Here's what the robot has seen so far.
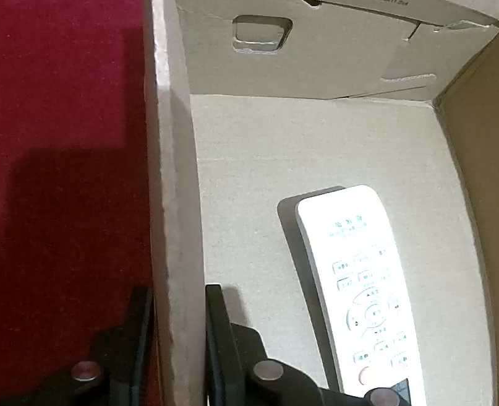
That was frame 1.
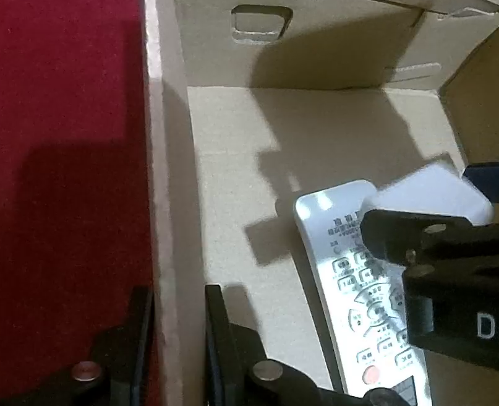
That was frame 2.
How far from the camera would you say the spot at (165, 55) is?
approx. 3.6 inches

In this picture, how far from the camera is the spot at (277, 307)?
approx. 7.0 inches

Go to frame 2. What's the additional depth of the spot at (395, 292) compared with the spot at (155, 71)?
approx. 3.5 inches

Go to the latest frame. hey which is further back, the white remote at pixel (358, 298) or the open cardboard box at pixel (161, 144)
the white remote

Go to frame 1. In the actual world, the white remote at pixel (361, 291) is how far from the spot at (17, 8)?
approx. 12.2 inches

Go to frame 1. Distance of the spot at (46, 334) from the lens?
approx. 5.9 inches

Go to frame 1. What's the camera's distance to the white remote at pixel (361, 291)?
approx. 6.7 inches

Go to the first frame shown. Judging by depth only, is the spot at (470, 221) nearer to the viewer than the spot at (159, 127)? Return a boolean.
false

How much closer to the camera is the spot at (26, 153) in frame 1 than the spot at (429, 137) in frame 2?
2.1 inches

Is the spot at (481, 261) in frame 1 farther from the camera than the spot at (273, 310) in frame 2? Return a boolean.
true

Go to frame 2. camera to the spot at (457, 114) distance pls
approx. 9.5 inches

